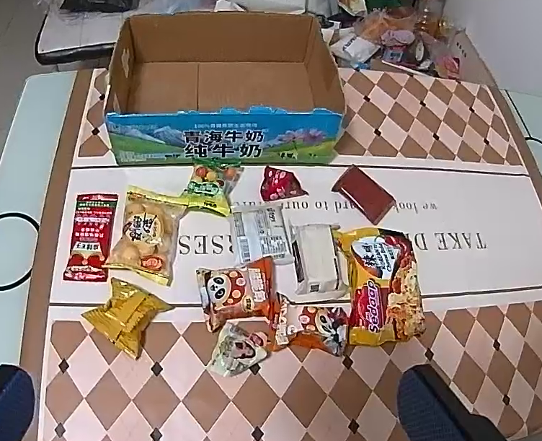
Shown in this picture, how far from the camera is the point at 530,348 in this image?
20.75 inches

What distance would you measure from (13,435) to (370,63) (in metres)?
1.232

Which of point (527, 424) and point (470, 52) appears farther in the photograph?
point (470, 52)

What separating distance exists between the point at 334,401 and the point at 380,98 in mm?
494

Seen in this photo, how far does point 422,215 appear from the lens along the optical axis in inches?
24.09

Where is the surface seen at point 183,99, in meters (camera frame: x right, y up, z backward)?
(-0.131, 0.187, -0.655)

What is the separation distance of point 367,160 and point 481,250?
0.216m

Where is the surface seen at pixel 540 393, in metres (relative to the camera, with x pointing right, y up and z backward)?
(0.381, -0.229, -0.496)

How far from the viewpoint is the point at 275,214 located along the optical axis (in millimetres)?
582

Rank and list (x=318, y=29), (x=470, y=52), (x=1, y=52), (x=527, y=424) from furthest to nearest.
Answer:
(x=1, y=52) → (x=470, y=52) → (x=318, y=29) → (x=527, y=424)

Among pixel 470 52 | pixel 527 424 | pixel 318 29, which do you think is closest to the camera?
pixel 527 424

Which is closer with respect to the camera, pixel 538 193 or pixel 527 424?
pixel 527 424

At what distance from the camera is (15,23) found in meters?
1.824

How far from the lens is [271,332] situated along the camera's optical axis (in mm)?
502

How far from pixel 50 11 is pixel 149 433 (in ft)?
4.405

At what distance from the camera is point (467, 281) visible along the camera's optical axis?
0.568m

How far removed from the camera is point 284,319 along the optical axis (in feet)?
1.678

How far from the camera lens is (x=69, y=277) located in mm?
501

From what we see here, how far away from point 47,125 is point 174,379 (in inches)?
17.37

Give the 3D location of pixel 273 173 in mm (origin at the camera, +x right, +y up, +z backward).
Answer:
(4, 64, -609)

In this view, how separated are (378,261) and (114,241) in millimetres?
338

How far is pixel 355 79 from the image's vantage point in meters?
0.738

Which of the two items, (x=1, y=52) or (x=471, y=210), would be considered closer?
(x=471, y=210)
